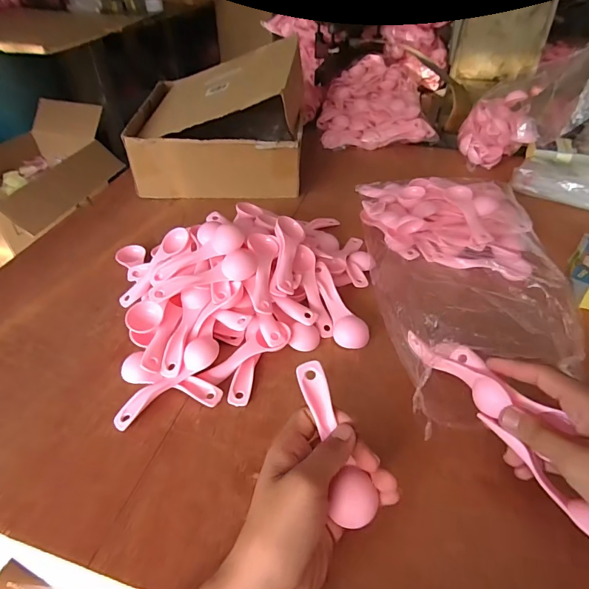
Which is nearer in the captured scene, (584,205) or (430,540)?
(430,540)

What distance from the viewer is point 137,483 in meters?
0.34

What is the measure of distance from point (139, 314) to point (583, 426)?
1.250 feet

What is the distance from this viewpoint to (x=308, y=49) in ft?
3.95

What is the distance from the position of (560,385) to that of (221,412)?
0.27 metres

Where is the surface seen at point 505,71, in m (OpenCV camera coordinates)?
(0.480, -0.507, 0.959)

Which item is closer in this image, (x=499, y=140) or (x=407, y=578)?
(x=407, y=578)

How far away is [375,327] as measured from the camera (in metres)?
0.46

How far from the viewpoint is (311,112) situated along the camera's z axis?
3.026ft

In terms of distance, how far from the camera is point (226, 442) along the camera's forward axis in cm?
35.9

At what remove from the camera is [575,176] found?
661 millimetres

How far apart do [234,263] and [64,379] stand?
0.670 ft

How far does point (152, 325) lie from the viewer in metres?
0.42

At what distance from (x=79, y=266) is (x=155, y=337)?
8.12 inches

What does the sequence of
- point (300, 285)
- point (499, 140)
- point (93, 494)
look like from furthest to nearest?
point (499, 140) → point (300, 285) → point (93, 494)

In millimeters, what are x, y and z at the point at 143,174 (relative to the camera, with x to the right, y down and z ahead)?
(-231, -184, 649)

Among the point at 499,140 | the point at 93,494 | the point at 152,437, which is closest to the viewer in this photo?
the point at 93,494

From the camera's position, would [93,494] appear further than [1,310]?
No

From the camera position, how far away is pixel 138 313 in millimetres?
422

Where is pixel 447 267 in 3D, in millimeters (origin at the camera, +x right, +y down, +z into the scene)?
(197, -35, 543)

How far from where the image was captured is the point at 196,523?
314 millimetres

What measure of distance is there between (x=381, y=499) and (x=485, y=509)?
3.94 inches

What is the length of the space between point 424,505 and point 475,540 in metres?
0.04
